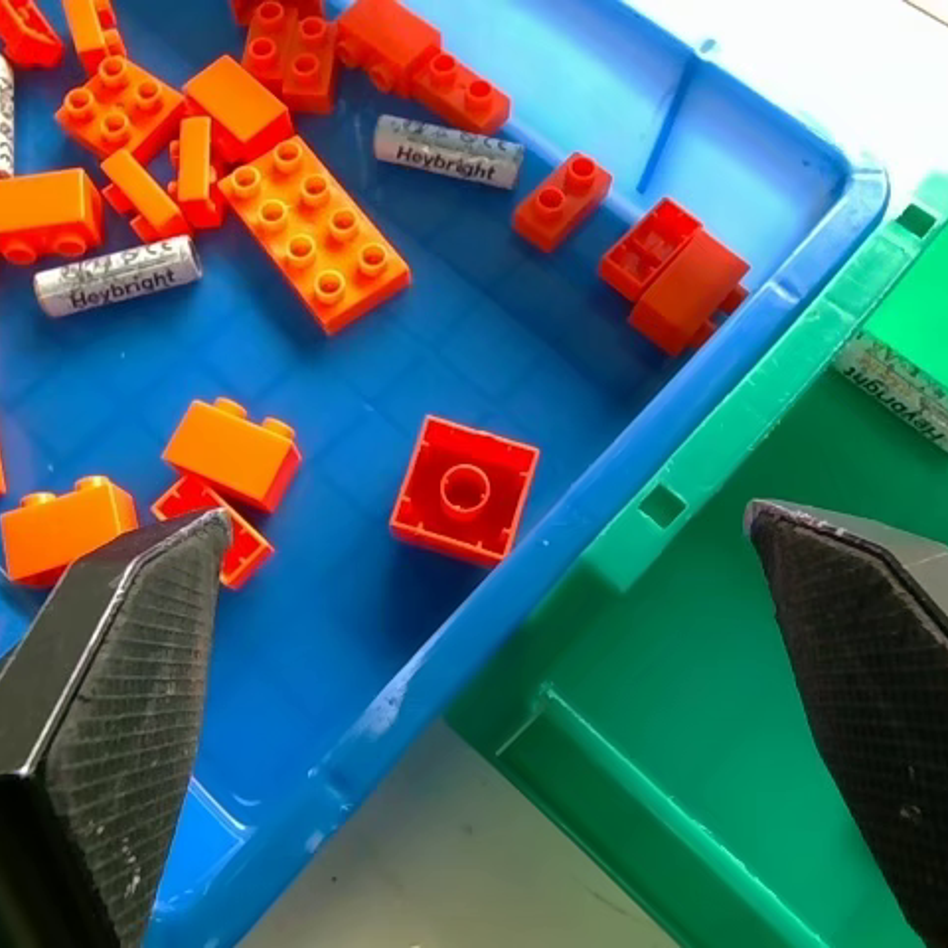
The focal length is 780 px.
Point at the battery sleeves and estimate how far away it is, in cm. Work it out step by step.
Pixel: (449, 153)
Edges: (373, 136), (518, 168)
Size in the image = √((518 − 373)² + (168 − 136)²) = 148 px
True size ≈ 4.6 cm
Distance = focal length × true size / size in the image = 780 × 4.6 / 148 = 24.2 cm
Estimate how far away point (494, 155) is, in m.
0.234
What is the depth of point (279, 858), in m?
0.129
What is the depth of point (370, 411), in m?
0.219
